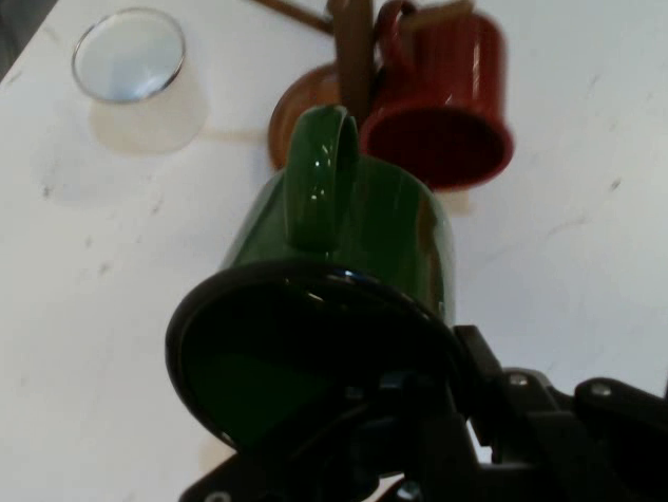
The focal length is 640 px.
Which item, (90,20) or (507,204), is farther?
(90,20)

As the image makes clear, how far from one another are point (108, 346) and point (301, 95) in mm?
246

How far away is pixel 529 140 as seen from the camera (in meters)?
0.51

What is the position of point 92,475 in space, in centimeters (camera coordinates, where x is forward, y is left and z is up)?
(44.5, 16.7, -15.5)

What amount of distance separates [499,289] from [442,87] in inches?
6.45

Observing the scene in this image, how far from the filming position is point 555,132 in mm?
511

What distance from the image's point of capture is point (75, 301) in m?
0.50

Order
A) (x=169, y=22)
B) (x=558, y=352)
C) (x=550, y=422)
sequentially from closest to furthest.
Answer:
(x=550, y=422) → (x=558, y=352) → (x=169, y=22)

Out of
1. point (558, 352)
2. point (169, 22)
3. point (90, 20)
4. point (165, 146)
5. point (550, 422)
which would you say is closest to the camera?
point (550, 422)

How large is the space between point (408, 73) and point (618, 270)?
21.7 centimetres

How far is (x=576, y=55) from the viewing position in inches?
21.13

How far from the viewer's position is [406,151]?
453mm

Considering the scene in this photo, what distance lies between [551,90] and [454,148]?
0.13m

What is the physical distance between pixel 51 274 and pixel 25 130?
0.466 ft

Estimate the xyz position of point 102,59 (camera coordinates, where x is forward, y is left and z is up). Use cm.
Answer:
(49.0, 17.6, 14.6)

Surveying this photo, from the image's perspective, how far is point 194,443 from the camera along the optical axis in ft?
1.46

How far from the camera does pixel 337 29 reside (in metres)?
0.37

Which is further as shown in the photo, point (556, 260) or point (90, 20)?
point (90, 20)

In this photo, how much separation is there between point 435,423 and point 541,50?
497mm

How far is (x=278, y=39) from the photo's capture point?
1.878 ft

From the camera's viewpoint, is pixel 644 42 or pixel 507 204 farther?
pixel 644 42

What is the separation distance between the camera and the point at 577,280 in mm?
464

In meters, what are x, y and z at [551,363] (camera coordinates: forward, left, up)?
(0.443, -0.150, -0.077)
